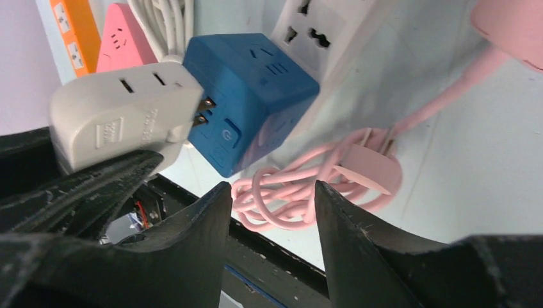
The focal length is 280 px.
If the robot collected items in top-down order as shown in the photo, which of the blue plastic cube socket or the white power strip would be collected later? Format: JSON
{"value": "the blue plastic cube socket"}
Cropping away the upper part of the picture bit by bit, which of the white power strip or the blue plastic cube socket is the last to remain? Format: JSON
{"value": "the blue plastic cube socket"}
